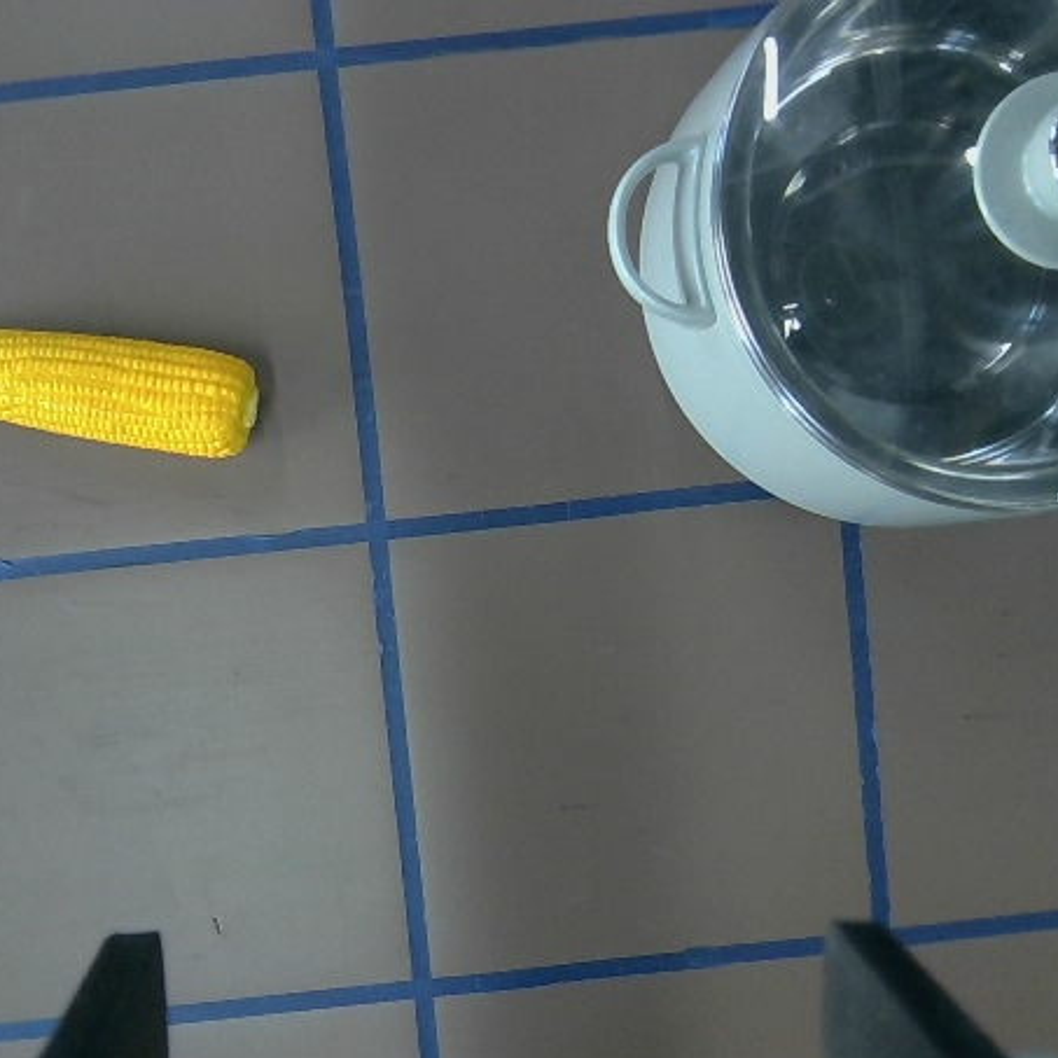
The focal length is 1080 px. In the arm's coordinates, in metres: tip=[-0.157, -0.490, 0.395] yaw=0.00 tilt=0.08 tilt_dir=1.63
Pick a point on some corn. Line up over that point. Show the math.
Corn: at (117, 391)
Where the gripper would land: (430, 658)
Error right in the image ≈ -0.144 m
Error up in the image ≈ 0.131 m
Image right, in the arm's axes = (cos(yaw), sin(yaw)) = (cos(0.00), sin(0.00)) = (1.000, 0.000)
Image up, in the arm's axes = (-sin(yaw), cos(yaw)) = (0.000, 1.000)
Move = error right × image right + error up × image up = -0.144 × (1.000, 0.000) + 0.131 × (0.000, 1.000) = (-0.144, 0.131) m
Target = tip + move = (-0.157, -0.490) + (-0.144, 0.131) = (-0.301, -0.359) m
Distance to move = √((-0.144)² + 0.131²) = 0.195 m
Lined up before moving (within 0.02 m)? 0.195 ≥ 0.02, so no
